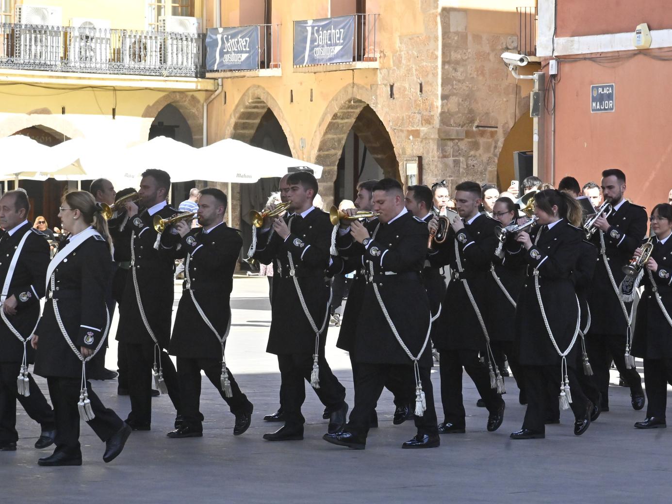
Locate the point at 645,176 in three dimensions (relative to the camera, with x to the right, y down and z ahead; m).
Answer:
(4.02, -0.98, 22.08)

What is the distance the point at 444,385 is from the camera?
11.4m

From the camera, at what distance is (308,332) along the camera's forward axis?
434 inches

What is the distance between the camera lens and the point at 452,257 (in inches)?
447

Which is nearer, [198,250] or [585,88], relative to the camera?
[198,250]

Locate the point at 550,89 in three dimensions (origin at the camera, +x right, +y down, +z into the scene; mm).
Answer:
(2995, -2277, 23755)

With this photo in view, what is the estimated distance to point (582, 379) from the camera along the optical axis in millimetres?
11978

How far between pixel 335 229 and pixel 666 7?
39.4 feet

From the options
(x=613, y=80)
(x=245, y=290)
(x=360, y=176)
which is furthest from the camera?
(x=360, y=176)

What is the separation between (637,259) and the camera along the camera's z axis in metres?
11.7

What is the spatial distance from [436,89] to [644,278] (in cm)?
1800

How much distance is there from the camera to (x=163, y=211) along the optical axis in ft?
37.9

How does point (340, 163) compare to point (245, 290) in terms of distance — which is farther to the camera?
point (340, 163)

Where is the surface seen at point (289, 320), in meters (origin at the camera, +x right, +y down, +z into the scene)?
(-0.30, 0.45, 11.04)

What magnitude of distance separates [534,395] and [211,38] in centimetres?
2529

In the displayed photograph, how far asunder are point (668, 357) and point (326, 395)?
2359 mm

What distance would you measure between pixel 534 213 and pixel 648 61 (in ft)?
36.5

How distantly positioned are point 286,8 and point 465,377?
18885 mm

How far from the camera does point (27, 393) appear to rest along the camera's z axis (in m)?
10.2

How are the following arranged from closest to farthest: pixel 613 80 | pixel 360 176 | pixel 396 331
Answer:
pixel 396 331
pixel 613 80
pixel 360 176

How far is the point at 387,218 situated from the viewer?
34.6ft

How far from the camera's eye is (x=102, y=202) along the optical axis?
43.2ft

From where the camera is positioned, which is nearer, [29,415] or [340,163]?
[29,415]
